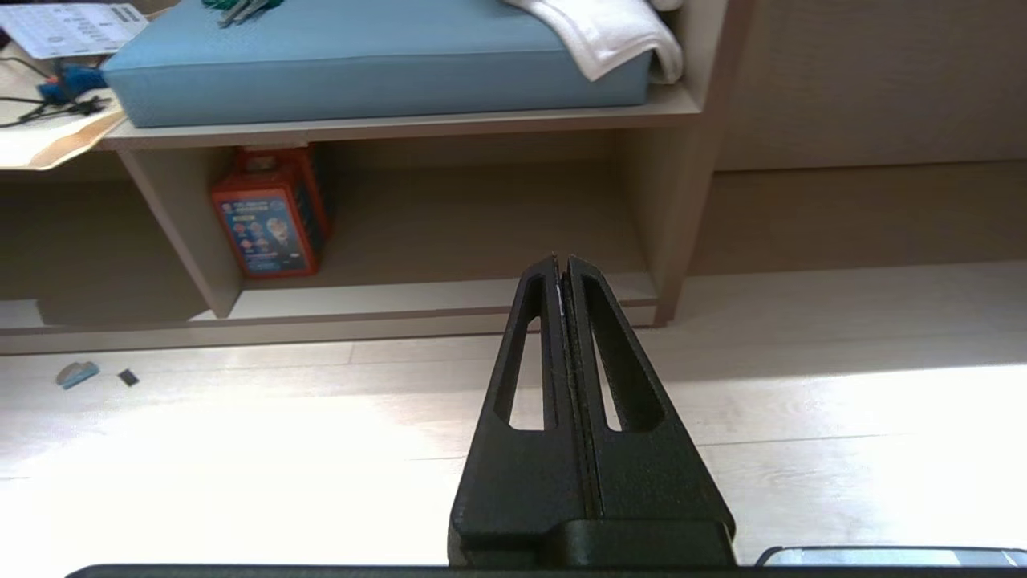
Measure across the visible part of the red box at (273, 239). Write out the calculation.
Actual size ≈ 19.8 cm
Opposite edges: (253, 174), (285, 276)
Apparent size = √((285 - 253)² + (276 - 174)²) = 107 px
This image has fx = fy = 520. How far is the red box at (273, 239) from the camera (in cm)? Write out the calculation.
Distance = focal length · actual size / apparent size = 520 · 19.8 / 107 = 96.2 cm
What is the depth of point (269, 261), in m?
0.97
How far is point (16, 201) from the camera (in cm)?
120.3
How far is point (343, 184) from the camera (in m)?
1.24
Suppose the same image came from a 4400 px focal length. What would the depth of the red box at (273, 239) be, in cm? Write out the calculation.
Distance = focal length · actual size / apparent size = 4400 · 19.8 / 107 = 814.2 cm
